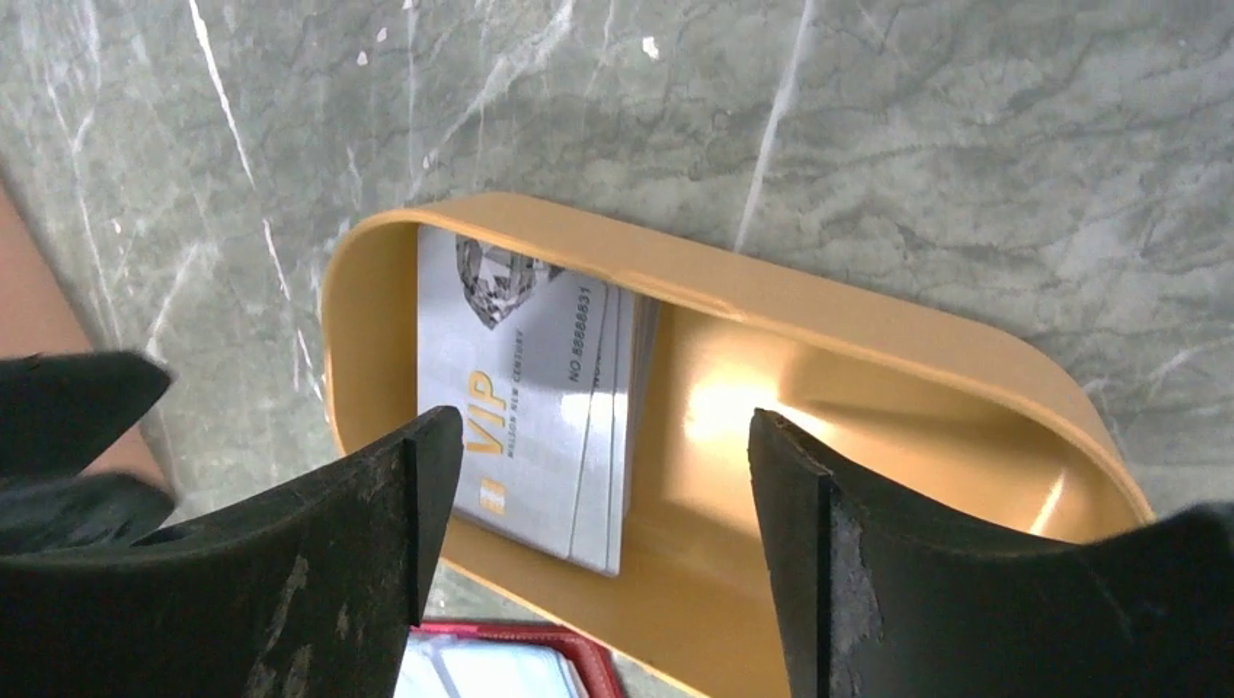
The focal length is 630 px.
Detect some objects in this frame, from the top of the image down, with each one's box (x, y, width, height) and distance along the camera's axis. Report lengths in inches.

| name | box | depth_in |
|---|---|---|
| orange plastic container | [322, 193, 831, 505] | 5.6 |
| red tray | [412, 621, 215, 77] | 9.1 |

